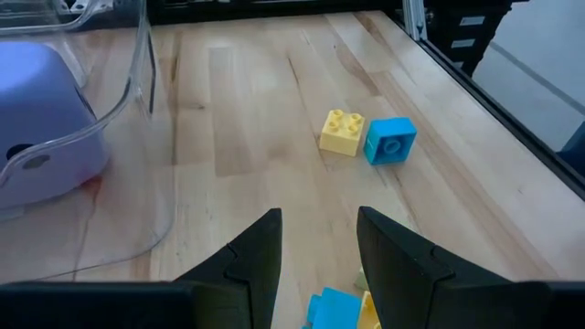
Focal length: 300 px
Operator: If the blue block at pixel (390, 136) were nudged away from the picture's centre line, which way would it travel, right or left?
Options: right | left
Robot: right
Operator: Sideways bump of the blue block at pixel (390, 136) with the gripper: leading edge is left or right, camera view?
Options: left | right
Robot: right
